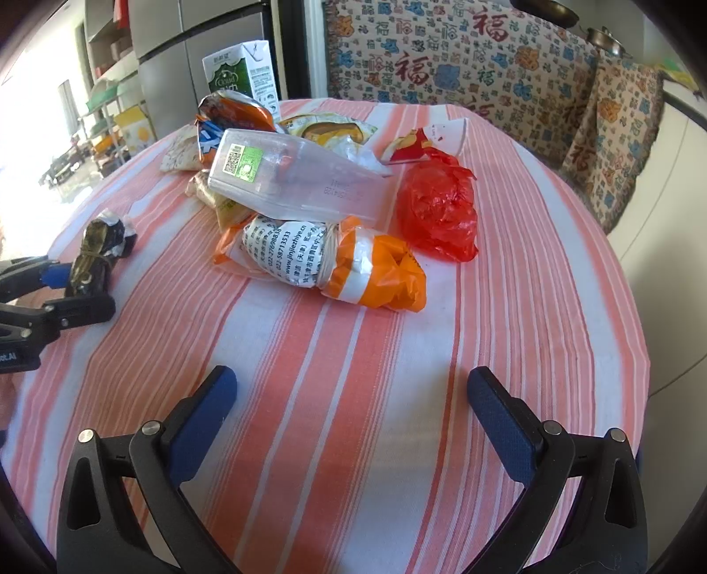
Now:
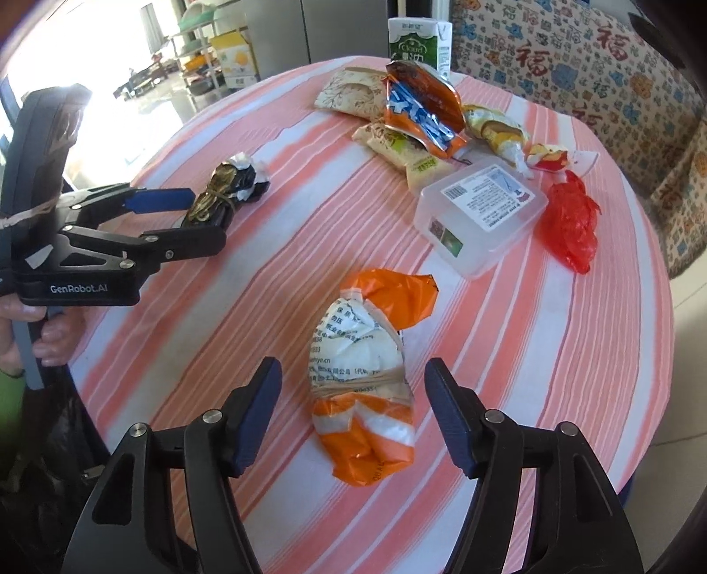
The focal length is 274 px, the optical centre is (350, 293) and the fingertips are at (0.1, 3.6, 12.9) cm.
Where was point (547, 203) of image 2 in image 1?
[398, 191]
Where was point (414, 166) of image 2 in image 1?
[223, 205]
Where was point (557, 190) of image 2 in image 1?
[411, 172]
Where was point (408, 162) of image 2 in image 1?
[218, 202]
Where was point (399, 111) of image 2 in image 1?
[207, 150]
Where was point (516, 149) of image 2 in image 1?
[346, 144]
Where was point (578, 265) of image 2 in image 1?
[456, 252]
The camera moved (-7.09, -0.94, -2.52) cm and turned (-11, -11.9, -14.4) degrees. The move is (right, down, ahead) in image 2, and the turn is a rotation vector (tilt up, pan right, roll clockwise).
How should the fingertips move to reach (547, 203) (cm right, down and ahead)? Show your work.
In image 1: (398, 191)
Lens distortion: too large to triangulate
Estimated depth ≈ 14.3 cm
Right of the camera ≈ 13.3 cm
Down from the camera ≈ -6.1 cm
From the fingertips = (right, down, depth) − fingertips = (13.3, -6.1, 14.3) − (0.1, 3.6, 12.9) = (13.2, -9.7, 1.4) cm
Is that point where the fingertips would close? no
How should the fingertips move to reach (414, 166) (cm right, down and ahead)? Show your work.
In image 1: (223, 205)
Lens distortion: too large to triangulate
Estimated depth ≈ 17.0 cm
Right of the camera ≈ 4.4 cm
Down from the camera ≈ -8.7 cm
From the fingertips = (right, down, depth) − fingertips = (4.4, -8.7, 17.0) − (0.1, 3.6, 12.9) = (4.3, -12.3, 4.1) cm
Is that point where the fingertips would close? no
